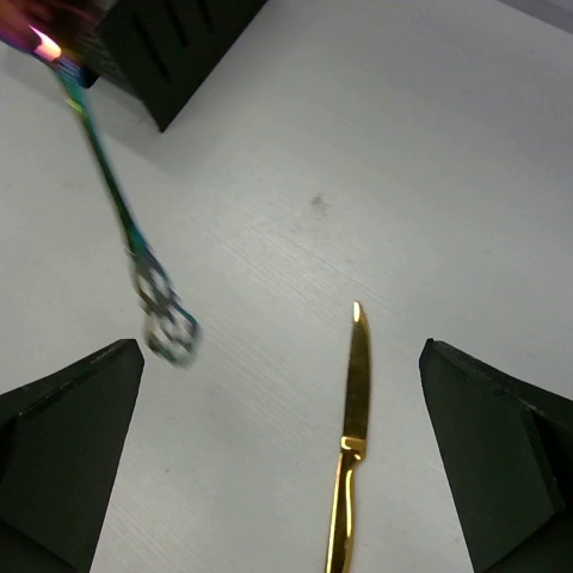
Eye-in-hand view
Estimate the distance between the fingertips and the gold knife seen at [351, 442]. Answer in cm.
22.6 cm
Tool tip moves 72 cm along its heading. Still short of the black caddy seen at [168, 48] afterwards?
No
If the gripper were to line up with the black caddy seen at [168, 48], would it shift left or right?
Left
